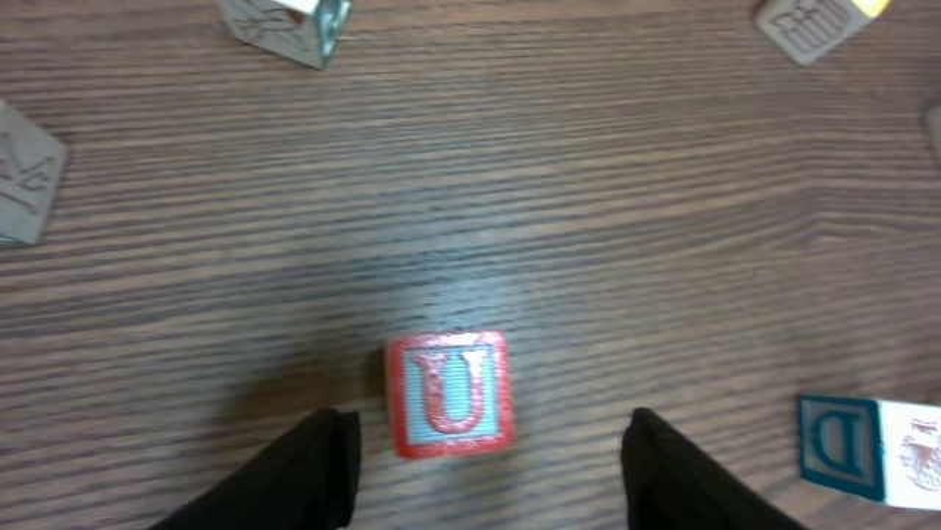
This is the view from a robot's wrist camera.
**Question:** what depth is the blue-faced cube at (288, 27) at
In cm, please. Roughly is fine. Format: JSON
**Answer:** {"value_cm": 15}

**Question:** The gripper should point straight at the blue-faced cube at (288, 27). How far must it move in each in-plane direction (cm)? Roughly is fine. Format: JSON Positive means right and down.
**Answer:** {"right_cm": -6, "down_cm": -7}

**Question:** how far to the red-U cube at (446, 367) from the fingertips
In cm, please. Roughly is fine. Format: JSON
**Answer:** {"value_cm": 3}

